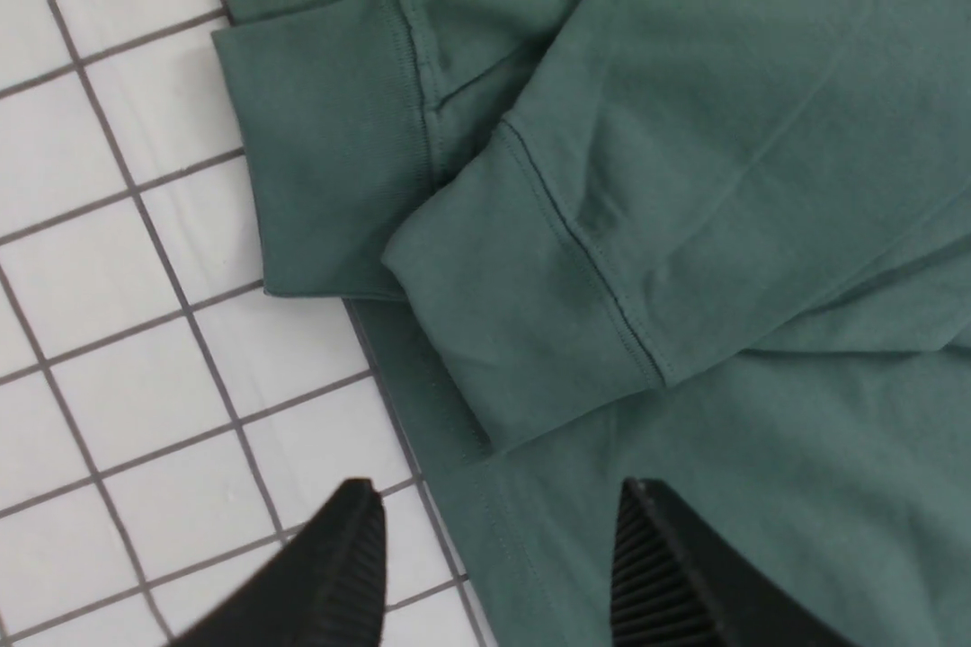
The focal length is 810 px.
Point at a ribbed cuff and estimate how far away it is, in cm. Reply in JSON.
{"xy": [317, 64], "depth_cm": 24.7}
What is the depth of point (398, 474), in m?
0.272
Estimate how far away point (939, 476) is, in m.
0.288
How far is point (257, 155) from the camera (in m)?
0.249
